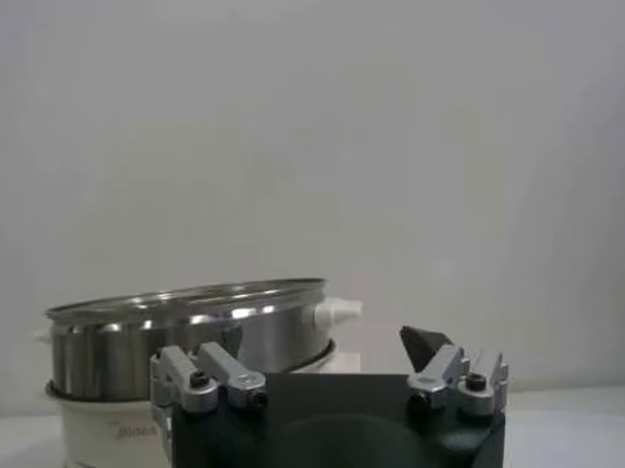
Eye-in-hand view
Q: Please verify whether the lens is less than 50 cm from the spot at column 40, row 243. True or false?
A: False.
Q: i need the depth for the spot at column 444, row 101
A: 71.2 cm.
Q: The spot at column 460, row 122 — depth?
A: 71.1 cm.
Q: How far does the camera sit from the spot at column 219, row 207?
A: 76.6 cm.
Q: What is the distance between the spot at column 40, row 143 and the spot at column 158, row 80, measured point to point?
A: 27.0 cm.
